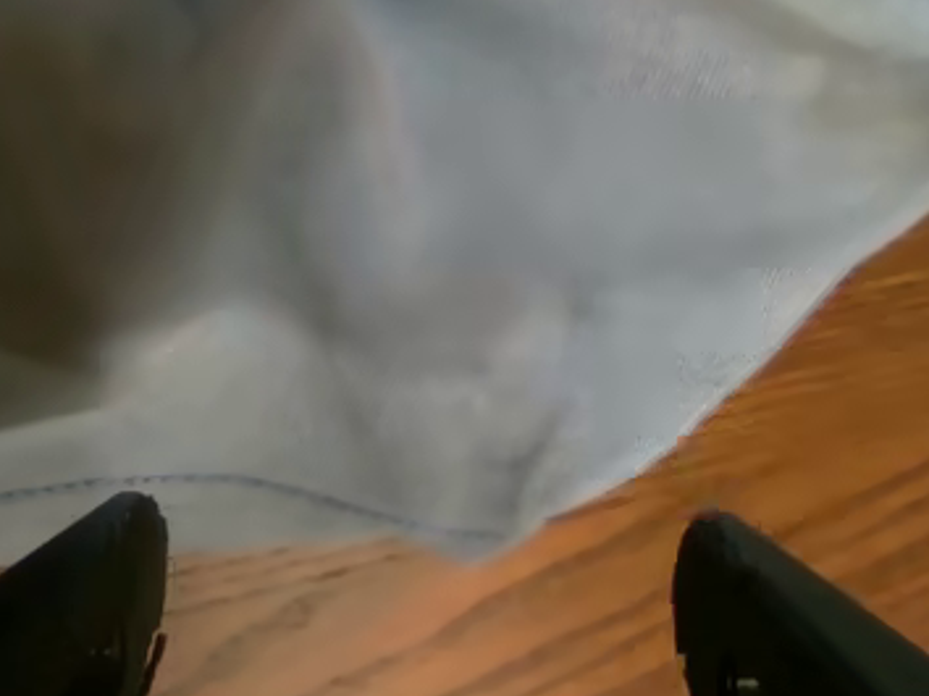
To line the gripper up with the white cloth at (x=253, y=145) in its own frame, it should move 2.3 cm to the left and 3.2 cm up.
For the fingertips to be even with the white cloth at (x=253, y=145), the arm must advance 4.1 cm.
